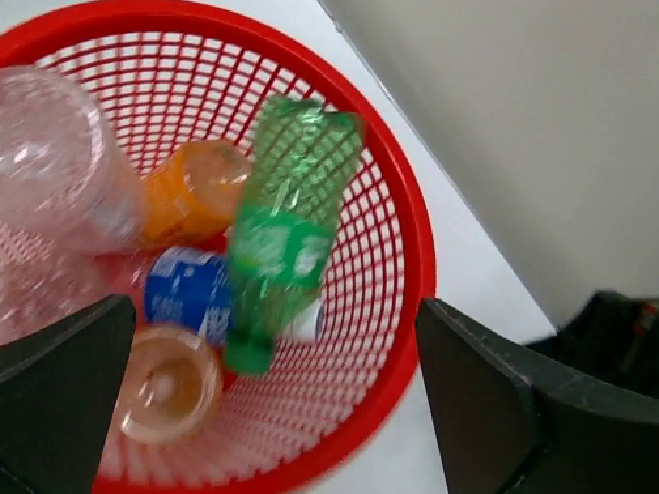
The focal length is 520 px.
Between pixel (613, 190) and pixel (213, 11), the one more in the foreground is pixel (213, 11).
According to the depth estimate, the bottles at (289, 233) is 0.273 metres from the camera.
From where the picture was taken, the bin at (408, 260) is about 0.306 metres away.
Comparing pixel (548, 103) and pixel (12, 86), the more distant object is pixel (548, 103).
